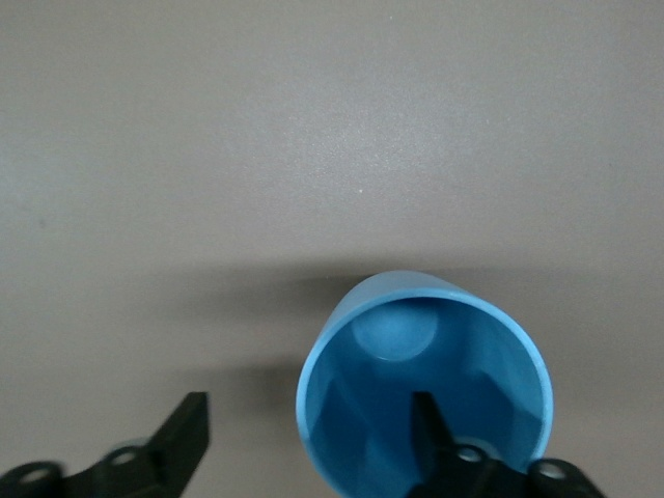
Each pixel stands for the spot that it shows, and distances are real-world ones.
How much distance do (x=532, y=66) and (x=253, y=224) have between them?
0.554 ft

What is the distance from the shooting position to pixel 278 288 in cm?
22.9

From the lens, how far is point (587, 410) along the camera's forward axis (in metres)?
0.230

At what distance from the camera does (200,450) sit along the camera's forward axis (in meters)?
0.145

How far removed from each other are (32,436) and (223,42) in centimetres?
26.4

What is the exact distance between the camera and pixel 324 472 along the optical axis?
0.136m

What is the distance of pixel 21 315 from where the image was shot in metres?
0.239

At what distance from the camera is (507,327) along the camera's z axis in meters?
0.132

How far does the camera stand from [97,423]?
247 mm

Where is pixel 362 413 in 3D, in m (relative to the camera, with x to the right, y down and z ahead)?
(0.013, 0.075, 0.188)

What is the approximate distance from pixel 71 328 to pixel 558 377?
0.288m

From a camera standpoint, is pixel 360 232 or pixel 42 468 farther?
pixel 360 232

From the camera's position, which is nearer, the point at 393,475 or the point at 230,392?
the point at 393,475

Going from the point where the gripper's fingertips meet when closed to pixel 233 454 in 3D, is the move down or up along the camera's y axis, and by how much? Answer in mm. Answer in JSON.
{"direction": "down", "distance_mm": 61}

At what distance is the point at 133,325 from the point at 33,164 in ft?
0.350

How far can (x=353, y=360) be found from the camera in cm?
22.0

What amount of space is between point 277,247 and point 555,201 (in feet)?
0.502

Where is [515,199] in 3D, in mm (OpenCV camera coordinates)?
(97, -29, 216)

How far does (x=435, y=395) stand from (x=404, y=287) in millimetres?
91

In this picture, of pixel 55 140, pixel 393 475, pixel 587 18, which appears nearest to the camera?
pixel 393 475

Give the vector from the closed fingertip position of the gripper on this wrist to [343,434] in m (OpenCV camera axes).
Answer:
(0.014, 0.012, 0.001)

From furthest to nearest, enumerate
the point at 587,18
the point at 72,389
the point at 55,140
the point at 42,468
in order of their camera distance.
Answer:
the point at 72,389 → the point at 55,140 → the point at 587,18 → the point at 42,468

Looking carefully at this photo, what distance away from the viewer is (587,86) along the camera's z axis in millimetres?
206

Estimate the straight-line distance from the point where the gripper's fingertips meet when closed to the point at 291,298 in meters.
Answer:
0.076

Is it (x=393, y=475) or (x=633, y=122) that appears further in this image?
(x=633, y=122)

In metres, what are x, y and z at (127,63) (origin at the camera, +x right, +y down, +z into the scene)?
(-0.113, -0.103, 0.215)

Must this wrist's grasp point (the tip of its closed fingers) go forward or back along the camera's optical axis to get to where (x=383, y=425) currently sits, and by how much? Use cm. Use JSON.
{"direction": "forward", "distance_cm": 2.0}
